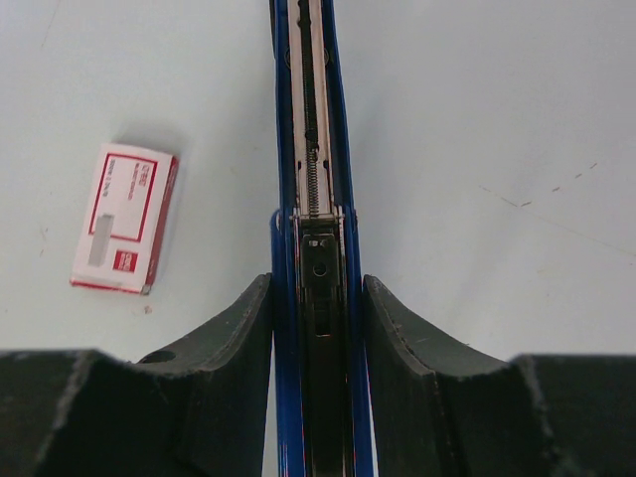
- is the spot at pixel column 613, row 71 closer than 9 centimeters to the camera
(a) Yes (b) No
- b
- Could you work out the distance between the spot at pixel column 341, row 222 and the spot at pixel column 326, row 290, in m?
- 0.022 meters.
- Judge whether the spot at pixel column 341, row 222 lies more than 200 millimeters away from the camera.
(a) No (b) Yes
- a
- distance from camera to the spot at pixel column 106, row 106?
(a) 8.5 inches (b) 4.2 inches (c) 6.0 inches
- a
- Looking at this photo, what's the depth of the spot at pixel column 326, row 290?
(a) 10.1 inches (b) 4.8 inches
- b
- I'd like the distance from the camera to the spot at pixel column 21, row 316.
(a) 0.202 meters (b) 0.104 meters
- a
